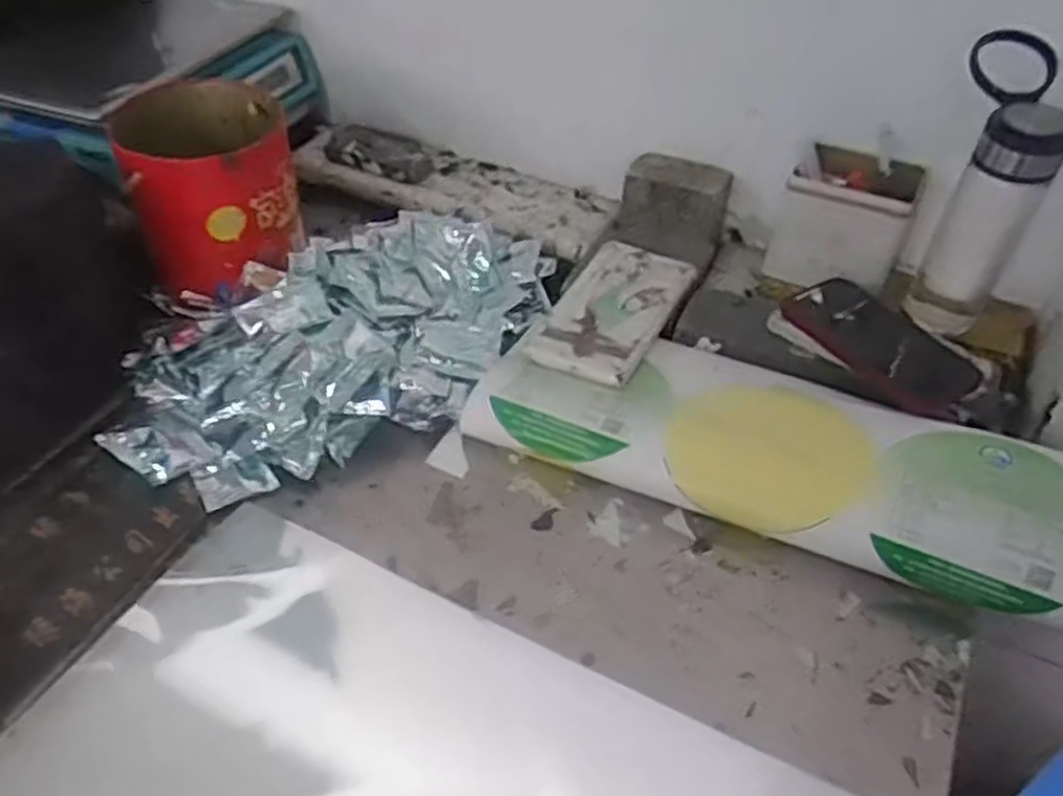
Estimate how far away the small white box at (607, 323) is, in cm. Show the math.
Edge pixels: (649, 251), (564, 372)
Actual size ≈ 14.3 cm
Apparent size = √((649 - 564)² + (372 - 251)²) = 148 px
Focal length ≈ 810 px
Depth = focal length × actual size / apparent size = 810 × 14.3 / 148 = 78.3 cm
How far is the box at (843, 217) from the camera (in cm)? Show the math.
Edge pixels: (836, 146), (796, 289)
Actual size ≈ 14.7 cm
Apparent size = √((836 - 796)² + (289 - 146)²) = 148 px
Depth = focal length × actual size / apparent size = 810 × 14.7 / 148 = 80.5 cm
